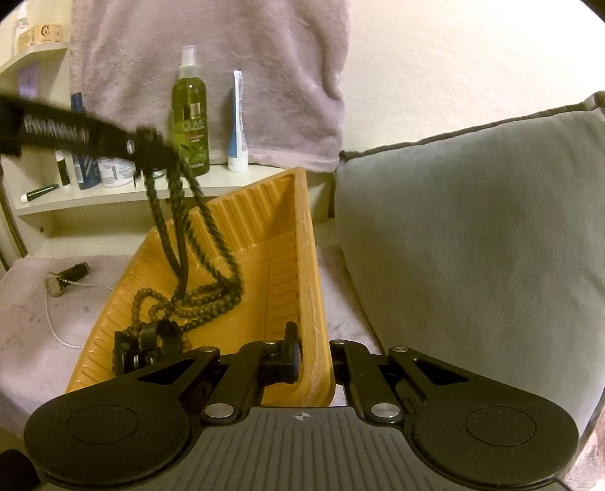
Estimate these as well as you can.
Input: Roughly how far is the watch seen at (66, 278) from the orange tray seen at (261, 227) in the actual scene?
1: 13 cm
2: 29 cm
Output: 2
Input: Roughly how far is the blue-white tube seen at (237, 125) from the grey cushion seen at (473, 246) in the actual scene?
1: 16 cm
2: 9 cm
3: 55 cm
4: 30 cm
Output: 4
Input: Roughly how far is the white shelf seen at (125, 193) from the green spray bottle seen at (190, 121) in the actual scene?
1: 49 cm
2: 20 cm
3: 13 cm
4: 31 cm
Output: 3
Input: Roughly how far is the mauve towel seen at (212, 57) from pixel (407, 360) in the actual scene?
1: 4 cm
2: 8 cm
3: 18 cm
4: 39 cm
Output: 4
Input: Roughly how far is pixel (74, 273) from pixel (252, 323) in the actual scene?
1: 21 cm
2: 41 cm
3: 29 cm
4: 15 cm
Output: 3
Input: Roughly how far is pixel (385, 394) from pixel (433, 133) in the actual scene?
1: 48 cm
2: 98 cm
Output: 1
